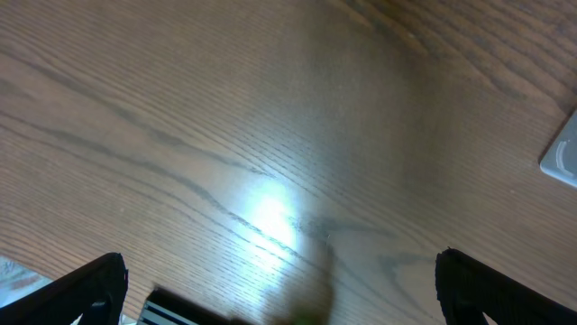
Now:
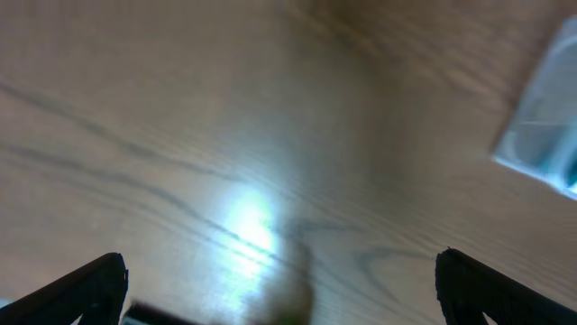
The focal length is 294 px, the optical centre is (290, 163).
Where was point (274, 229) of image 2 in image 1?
[298, 227]
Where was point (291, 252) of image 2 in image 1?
[314, 251]
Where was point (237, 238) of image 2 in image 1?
[260, 233]
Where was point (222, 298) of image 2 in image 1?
[241, 290]
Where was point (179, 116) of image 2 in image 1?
[209, 105]
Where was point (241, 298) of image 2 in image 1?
[260, 292]
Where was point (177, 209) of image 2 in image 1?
[201, 200]
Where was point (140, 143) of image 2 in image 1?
[168, 131]
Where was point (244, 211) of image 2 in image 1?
[269, 206]
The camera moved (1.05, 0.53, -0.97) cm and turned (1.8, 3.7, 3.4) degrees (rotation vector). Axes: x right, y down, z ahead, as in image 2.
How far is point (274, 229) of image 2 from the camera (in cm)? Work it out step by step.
Match in image 1: (298, 227)
Lens distortion: small
Without the rotation = (298, 227) rotated by (-1.8, -3.7, -3.4) degrees = (283, 237)
Shift in x = 283 - 274 = 9 px, too small to triangulate
Depth ~ 34.4 cm
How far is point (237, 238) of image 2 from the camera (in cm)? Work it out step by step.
Match in image 1: (260, 233)
Lens distortion: small
Without the rotation = (260, 233) rotated by (-1.8, -3.7, -3.4) degrees = (245, 246)
Shift in x = 245 - 237 = 8 px, too small to triangulate
Depth ~ 34.7 cm
